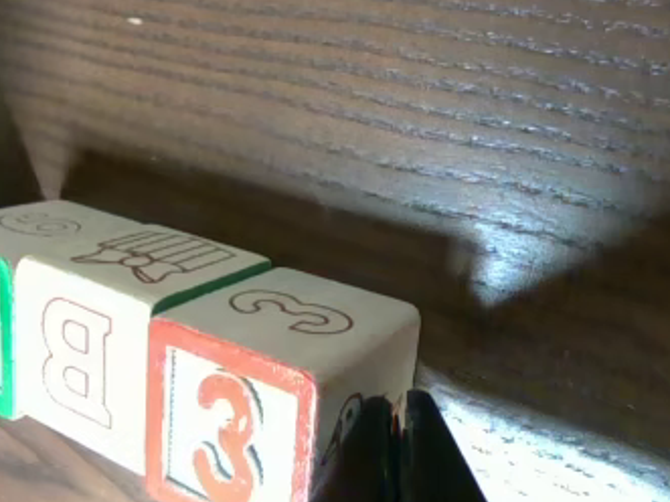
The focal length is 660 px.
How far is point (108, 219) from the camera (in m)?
0.128
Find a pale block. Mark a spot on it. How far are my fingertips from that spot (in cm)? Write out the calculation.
Where the fingertips would meet: at (385, 450), depth ≈ 9.5 cm
Pale block: at (292, 345), depth ≈ 8.7 cm
Ahead = object depth - fingertip depth = 8.7 - 9.5 = -0.8 cm
Right of the fingertips ≈ -1.2 cm
Down from the fingertips ≈ -1.7 cm
Total distance = √(ahead² + right² + down²) = √((-0.8)² + (-1.2)² + (-1.7)²) = 2.2 cm
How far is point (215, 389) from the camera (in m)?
0.087
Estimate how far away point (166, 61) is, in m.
0.124
